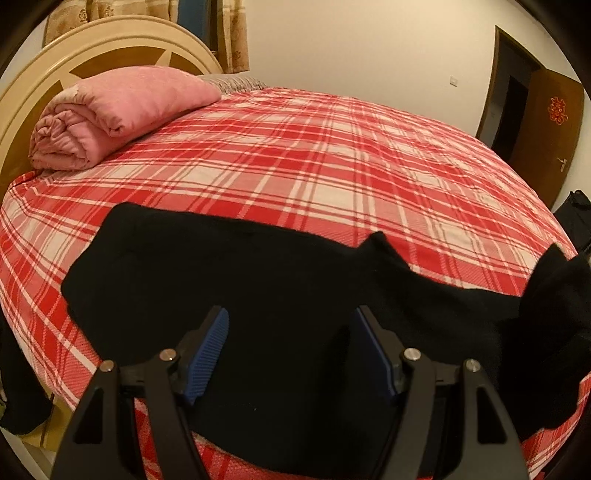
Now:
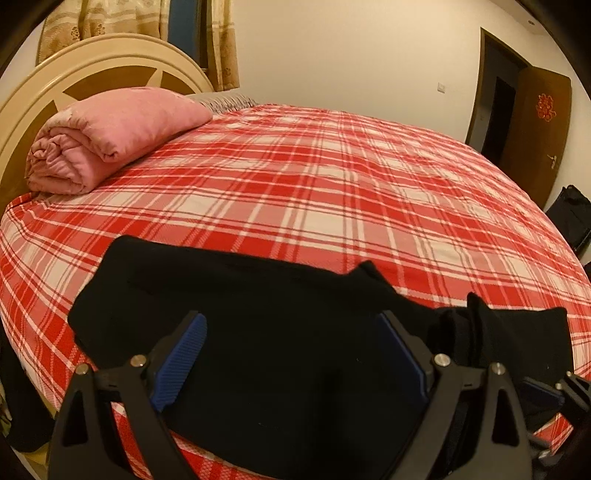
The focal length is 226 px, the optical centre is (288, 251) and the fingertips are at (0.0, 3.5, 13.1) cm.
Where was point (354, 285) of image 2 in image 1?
[364, 258]
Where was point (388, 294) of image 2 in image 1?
[399, 271]
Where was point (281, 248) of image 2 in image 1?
[289, 217]
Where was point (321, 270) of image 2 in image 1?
[331, 240]
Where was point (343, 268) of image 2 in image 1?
[354, 241]
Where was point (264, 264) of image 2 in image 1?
[270, 230]
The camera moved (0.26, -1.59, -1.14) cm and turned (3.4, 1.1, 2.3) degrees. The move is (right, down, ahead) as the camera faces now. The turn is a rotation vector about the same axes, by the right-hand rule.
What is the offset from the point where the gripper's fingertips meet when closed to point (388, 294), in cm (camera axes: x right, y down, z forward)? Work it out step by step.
Match in image 1: (399, 271)
Lens distortion: too large to triangulate
Estimated depth ≈ 16.3 cm
Right of the camera ≈ 7.8 cm
Down from the camera ≈ 3.4 cm
Offset = (right, down, depth) - fingertips = (7.8, 3.4, 16.3) - (0.0, 3.5, 13.1) = (7.8, -0.1, 3.2) cm
Between the fingers? no
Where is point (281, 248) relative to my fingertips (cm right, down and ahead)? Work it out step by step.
Match in image 1: (289, 217)
Lens distortion: small
Corrected for the turn = (289, 217) rotated by (-3.4, -1.1, -2.3) degrees = (284, 231)
Shift in y = 231 - 248 = -17 px
Pixels from centre = 231 - 251 = -20 px
Depth = (focal length · move down - pixels from centre · move ahead) / shift = (226 · (-1.59) - (-20) · (-1.14)) / (-17) = (-359.34 - 22.8) / (-17) = -382.14 / (-17) = 22.5 cm
Right of the camera = (x - centre x) · depth / focal length = (281 - 288) · 22.5 / 226 = -0.7 cm
Down from the camera = (y - centre y) · depth / focal length = (248 - 251) · 22.5 / 226 = -0.3 cm
Offset = (right, down, depth) - fingertips = (-0.7, -0.3, 22.5) - (0.0, 3.5, 13.1) = (-0.7, -3.8, 9.4) cm
Between the fingers? no
